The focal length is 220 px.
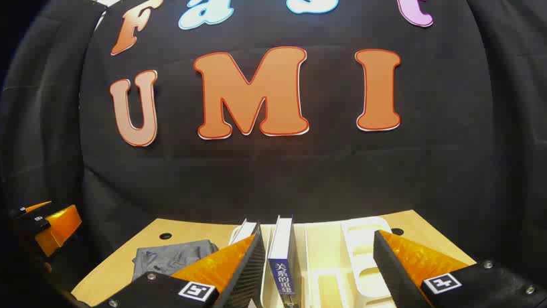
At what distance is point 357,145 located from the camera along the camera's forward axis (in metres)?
0.66

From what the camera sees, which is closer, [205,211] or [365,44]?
[365,44]

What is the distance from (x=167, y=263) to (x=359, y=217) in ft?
2.31

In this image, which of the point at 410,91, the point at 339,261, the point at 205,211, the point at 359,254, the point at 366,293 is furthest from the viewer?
the point at 205,211

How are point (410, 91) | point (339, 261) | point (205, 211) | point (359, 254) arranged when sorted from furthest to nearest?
point (205, 211) → point (410, 91) → point (339, 261) → point (359, 254)

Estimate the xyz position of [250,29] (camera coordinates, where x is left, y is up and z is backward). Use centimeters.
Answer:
(9.2, 44.0, -57.2)

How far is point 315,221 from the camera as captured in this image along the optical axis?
0.76 metres

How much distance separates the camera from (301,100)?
62.6 cm

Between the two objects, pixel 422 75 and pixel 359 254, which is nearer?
pixel 359 254

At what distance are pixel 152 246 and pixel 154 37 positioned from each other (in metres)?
0.85

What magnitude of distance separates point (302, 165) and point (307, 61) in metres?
0.37

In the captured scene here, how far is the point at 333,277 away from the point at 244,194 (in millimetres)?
426

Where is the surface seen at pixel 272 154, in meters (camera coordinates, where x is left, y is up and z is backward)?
(0.003, -0.001, -0.689)

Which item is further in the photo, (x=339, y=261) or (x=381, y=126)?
(x=381, y=126)

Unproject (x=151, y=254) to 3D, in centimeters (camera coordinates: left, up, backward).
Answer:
(42.0, -37.4, -55.0)

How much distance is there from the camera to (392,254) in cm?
10.0

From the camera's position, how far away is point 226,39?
587 mm

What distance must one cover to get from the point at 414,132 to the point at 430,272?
0.70 metres

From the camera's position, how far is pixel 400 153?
0.65 meters

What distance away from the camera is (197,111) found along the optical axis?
0.66 metres

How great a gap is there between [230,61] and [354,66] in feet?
1.27

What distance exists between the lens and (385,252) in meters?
0.11

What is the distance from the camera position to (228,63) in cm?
60.8
